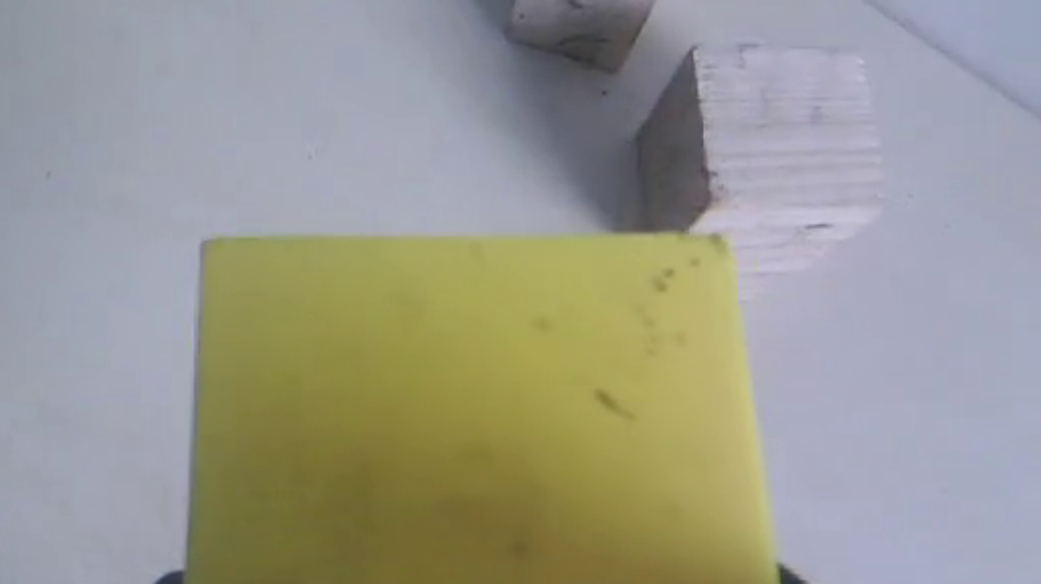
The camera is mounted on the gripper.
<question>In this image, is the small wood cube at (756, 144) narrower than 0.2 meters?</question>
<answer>Yes</answer>
